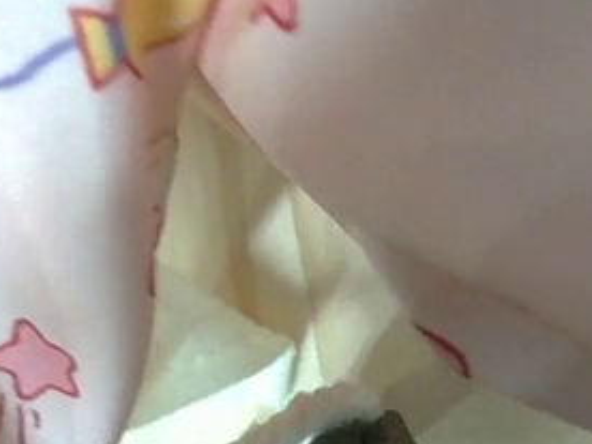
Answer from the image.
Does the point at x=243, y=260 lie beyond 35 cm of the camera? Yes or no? no
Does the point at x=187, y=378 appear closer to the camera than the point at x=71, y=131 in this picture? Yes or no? no
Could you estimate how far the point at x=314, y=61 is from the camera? Measured from the camera, the point at x=314, y=61 is 12.6 cm away.
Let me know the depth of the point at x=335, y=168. In this image, the depth of the point at x=335, y=168 is roughly 13.0 cm.
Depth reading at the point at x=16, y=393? Relative to the camera, the point at x=16, y=393 sits at a depth of 14.1 cm.
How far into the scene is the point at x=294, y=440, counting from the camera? The estimated depth of the point at x=294, y=440 from the camera is 14.1 cm.
